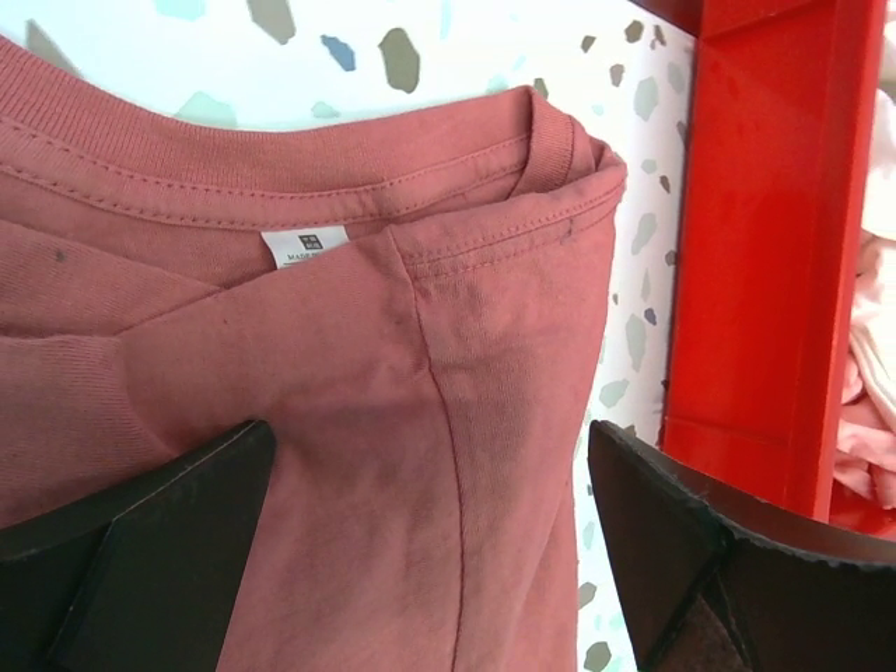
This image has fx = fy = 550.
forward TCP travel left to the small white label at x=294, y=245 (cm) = 4
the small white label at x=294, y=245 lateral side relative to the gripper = left
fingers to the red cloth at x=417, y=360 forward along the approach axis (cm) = 2
